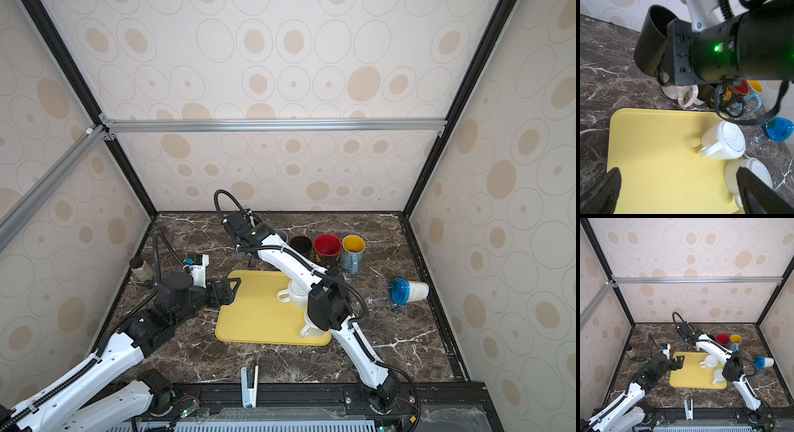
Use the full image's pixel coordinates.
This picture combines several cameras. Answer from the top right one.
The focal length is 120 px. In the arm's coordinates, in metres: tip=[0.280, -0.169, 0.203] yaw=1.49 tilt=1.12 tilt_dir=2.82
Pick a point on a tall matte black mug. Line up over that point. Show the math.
Tall matte black mug: at (651, 41)
Spot straight below the gripper: (636, 187)
Error right in the picture ≈ -0.039 m (measured parallel to the ground, though from here the point appears right of the landing spot)
Error up in the picture ≈ 0.185 m
Picture right, in the arm's axes = (cos(yaw), sin(yaw)) = (cos(1.49), sin(1.49)) = (0.081, 0.997)
Picture up, in the arm's axes = (-sin(yaw), cos(yaw)) = (-0.997, 0.081)
Move = error right × picture right + error up × picture up = -0.039 × (0.081, 0.997) + 0.185 × (-0.997, 0.081) = (-0.188, -0.024) m
Goal = tip + move = (0.280, -0.169) + (-0.188, -0.024) = (0.092, -0.193) m
Distance to move = √((-0.188)² + (-0.024)²) = 0.190 m
Lined up before moving (within 0.02 m)? 0.190 ≥ 0.02, so no
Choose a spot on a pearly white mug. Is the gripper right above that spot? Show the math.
Pearly white mug: at (681, 93)
Spot straight below the gripper: (636, 187)
Error right in the picture ≈ 0.082 m
Error up in the picture ≈ 0.223 m
Picture right, in the arm's axes = (cos(yaw), sin(yaw)) = (cos(1.49), sin(1.49)) = (0.081, 0.997)
Picture up, in the arm's axes = (-sin(yaw), cos(yaw)) = (-0.997, 0.081)
Move = error right × picture right + error up × picture up = 0.082 × (0.081, 0.997) + 0.223 × (-0.997, 0.081) = (-0.216, 0.100) m
Goal = tip + move = (0.280, -0.169) + (-0.216, 0.100) = (0.064, -0.069) m
Distance to move = √((-0.216)² + 0.100²) = 0.238 m
Lined up (within 0.02 m)? 0.238 ≥ 0.02, so no
